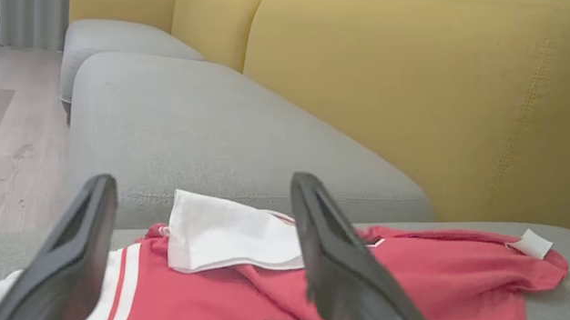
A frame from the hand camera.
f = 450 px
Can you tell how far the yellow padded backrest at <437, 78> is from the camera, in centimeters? Close to 85.3 centimeters.
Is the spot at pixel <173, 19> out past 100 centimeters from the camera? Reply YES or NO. YES
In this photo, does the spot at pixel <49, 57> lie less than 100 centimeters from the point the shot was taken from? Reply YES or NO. NO
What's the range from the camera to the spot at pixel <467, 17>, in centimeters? The camera is 82.7 centimeters from the spot at pixel <467, 17>.
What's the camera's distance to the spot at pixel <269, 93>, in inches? Somewhere near 47.4 inches.
